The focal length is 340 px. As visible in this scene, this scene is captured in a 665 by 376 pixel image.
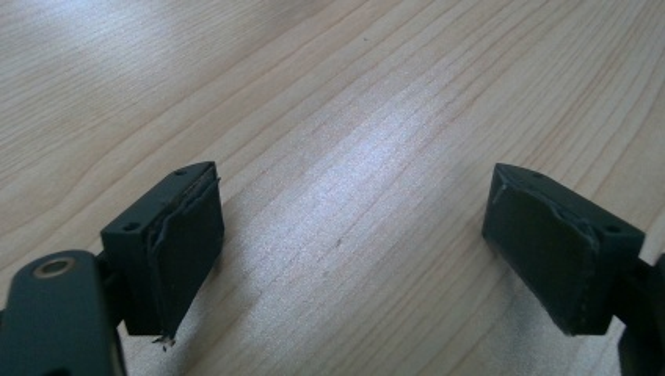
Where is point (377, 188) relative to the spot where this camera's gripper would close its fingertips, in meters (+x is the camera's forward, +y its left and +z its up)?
(0.002, -0.010, -0.005)

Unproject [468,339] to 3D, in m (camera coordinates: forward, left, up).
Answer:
(0.092, -0.037, -0.041)

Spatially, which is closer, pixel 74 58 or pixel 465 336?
pixel 465 336

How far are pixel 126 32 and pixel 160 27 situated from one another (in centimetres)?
1.4

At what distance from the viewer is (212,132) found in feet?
0.386

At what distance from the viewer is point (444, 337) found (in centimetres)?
9.2

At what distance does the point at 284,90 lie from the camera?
12.6 centimetres

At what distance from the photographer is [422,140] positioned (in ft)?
0.387

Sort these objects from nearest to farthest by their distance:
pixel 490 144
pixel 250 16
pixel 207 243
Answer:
pixel 207 243, pixel 490 144, pixel 250 16

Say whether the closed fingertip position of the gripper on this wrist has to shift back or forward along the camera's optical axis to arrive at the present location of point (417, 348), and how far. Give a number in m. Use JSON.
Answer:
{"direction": "back", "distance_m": 0.017}

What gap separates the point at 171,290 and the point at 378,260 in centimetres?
5.6

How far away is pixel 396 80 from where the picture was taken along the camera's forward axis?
0.129 meters

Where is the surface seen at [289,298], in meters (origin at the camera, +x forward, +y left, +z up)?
(0.096, 0.012, -0.031)

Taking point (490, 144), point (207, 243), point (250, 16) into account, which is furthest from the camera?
point (250, 16)

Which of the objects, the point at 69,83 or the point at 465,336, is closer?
the point at 465,336

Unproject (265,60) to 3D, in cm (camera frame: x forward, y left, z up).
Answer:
(13.1, 2.6, 5.0)

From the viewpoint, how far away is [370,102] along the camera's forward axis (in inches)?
4.89

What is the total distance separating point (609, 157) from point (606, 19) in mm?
72

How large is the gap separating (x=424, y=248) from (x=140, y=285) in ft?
0.244

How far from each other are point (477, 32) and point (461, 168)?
66 millimetres

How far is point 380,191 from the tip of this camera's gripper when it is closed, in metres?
0.012

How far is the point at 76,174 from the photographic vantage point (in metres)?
0.110

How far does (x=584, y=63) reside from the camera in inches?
5.31

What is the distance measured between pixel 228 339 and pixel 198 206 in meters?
0.038

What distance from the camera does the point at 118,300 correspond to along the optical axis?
63mm

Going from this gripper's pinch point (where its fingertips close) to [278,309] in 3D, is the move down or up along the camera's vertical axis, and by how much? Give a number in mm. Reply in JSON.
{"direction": "down", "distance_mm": 38}
